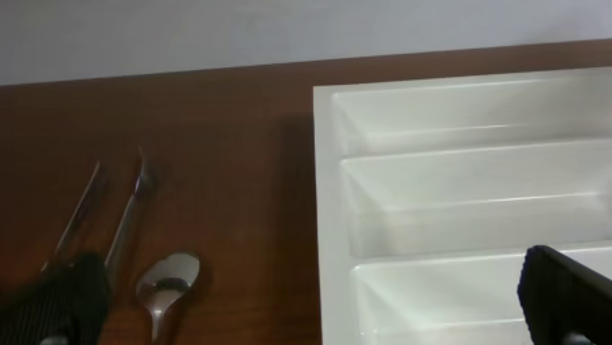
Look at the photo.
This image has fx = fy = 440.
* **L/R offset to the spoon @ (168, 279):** Left 10.4cm.
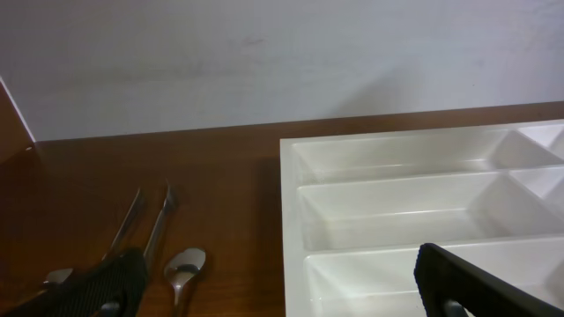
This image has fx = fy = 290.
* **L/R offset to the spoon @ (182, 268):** Left 10.6cm.
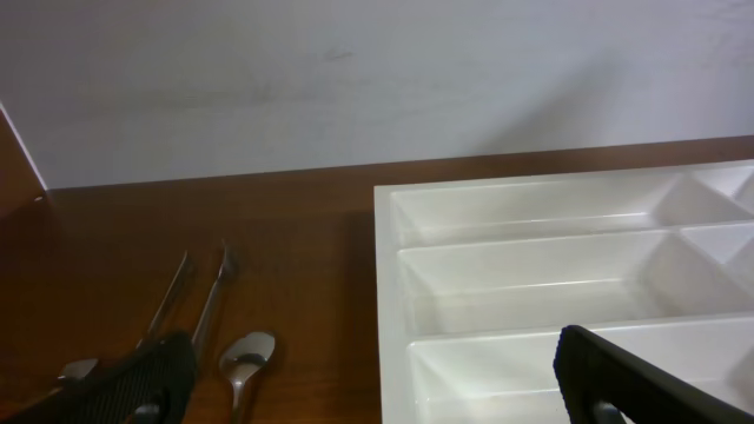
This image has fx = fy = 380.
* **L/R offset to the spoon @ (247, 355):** Left 10.4cm.
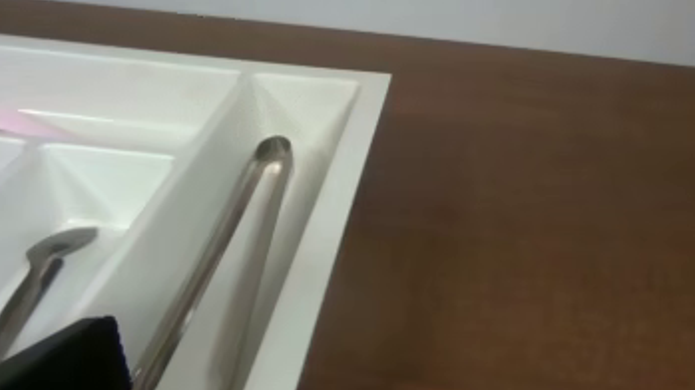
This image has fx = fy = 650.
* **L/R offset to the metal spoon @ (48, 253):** Left 20.0cm.
